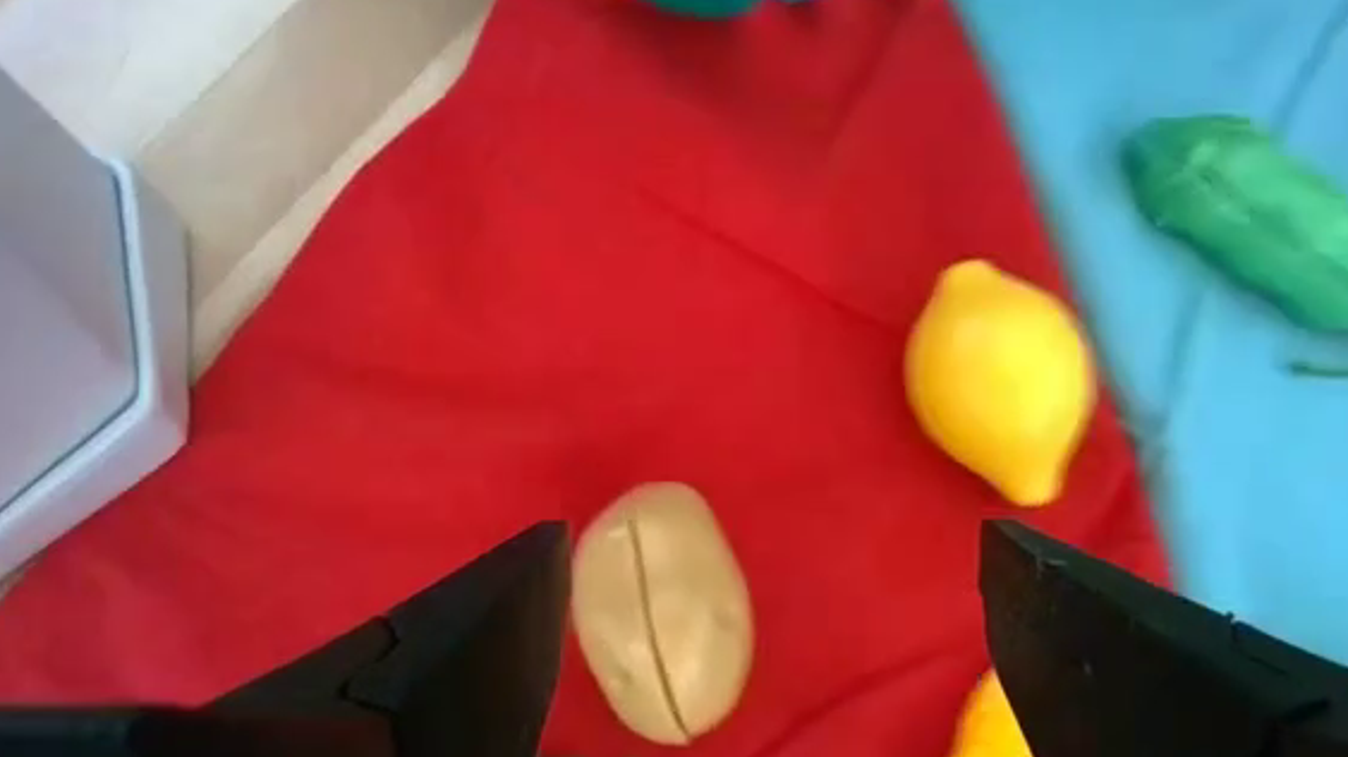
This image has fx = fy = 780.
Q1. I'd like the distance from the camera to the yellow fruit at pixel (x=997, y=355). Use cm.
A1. It's about 18.5 cm away.

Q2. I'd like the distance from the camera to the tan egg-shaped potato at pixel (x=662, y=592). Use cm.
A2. It's about 15.9 cm away.

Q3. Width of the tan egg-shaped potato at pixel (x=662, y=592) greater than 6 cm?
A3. no

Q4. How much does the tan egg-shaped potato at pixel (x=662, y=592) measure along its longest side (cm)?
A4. I'd say 5.2 cm.

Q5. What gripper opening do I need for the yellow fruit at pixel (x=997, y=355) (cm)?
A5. Around 4.6 cm, I'd say.

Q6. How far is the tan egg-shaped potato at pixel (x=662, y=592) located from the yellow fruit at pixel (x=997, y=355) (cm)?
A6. They're about 9.8 cm apart.

